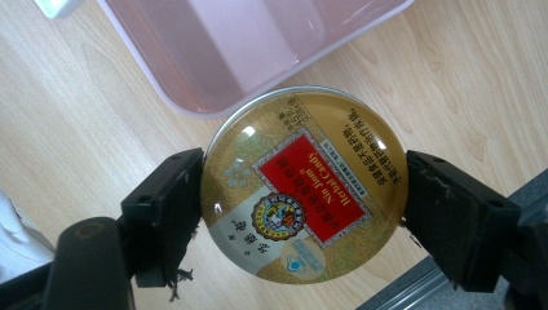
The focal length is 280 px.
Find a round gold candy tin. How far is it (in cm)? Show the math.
Pixel: (305, 181)
Opposite edges: (202, 185), (407, 185)
Size in the image = 407 − 202 = 205 px
Physical size ≈ 6.6 cm
Distance = focal length × physical size / size in the image = 280 × 6.6 / 205 = 9.0 cm
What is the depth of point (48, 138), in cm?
24.0
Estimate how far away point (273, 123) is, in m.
0.083
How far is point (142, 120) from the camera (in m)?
0.251
